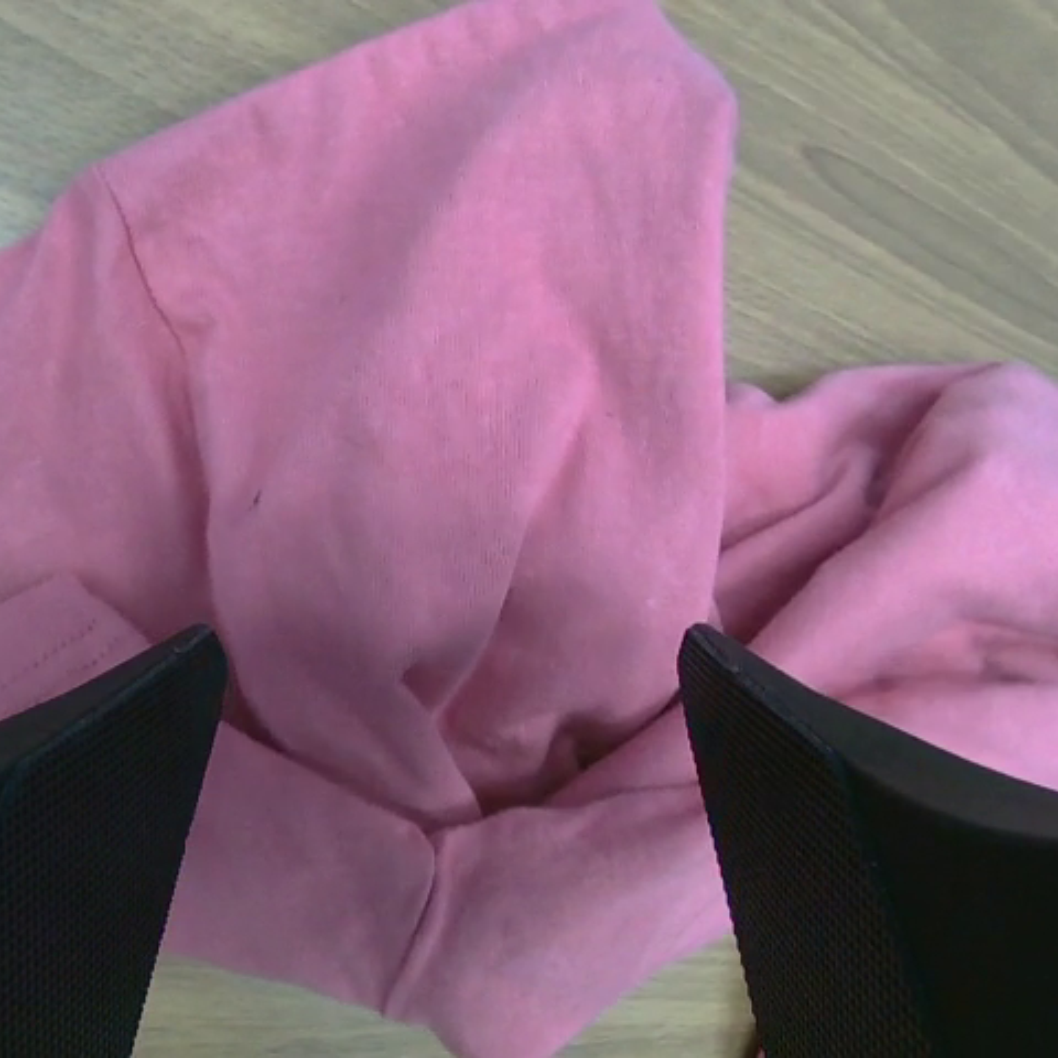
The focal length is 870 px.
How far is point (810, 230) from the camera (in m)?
0.25
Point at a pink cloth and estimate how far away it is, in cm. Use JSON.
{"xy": [347, 380], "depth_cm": 16.0}
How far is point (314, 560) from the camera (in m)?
0.16
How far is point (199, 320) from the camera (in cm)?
18.3
